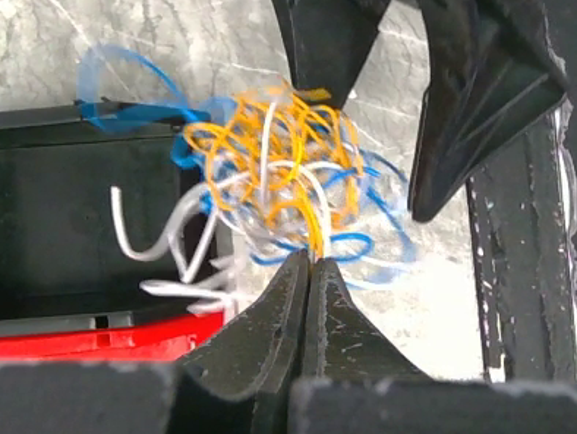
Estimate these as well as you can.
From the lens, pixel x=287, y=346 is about 9 cm away.
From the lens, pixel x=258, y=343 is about 9 cm away.
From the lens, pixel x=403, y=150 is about 38 cm away.
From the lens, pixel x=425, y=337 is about 39 cm away.
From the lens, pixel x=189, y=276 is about 35 cm away.
